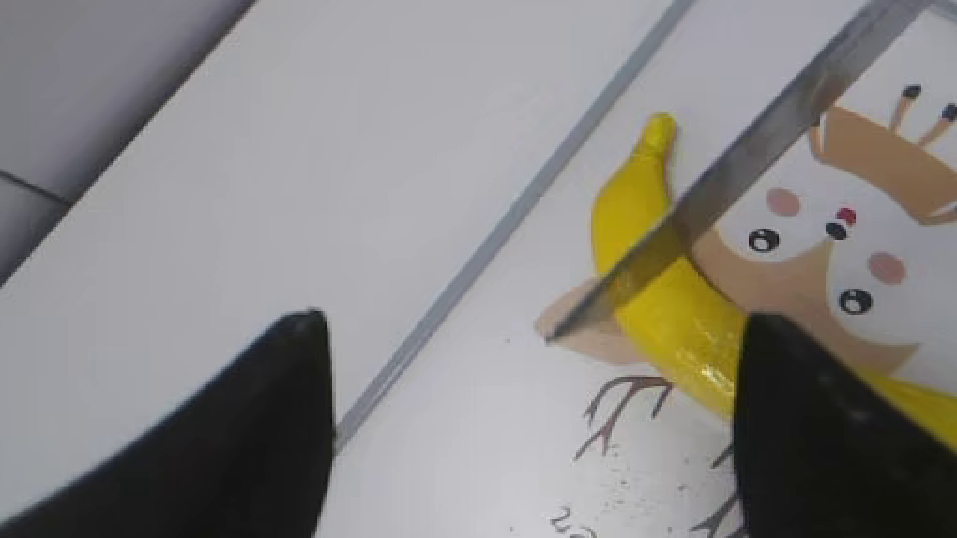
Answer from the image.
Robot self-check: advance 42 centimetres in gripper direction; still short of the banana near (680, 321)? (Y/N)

N

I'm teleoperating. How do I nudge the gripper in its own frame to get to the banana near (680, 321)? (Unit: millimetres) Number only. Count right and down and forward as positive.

[+54, +101, +178]

